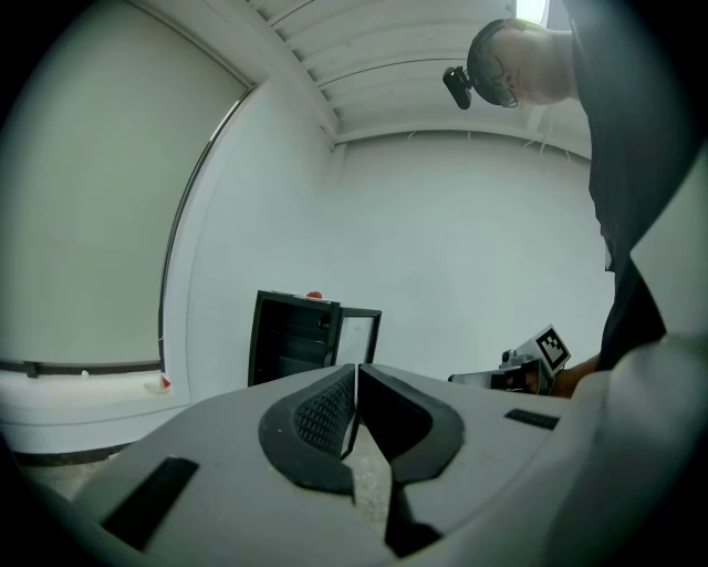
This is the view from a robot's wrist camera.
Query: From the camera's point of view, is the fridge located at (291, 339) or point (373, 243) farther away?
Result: point (373, 243)
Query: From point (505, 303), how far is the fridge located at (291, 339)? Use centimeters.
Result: 143.1 centimeters
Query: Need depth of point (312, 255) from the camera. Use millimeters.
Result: 1493 millimeters
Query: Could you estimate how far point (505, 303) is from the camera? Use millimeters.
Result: 937 millimeters
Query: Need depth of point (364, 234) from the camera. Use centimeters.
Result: 135.7 centimeters
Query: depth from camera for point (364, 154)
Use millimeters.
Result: 1464 millimeters
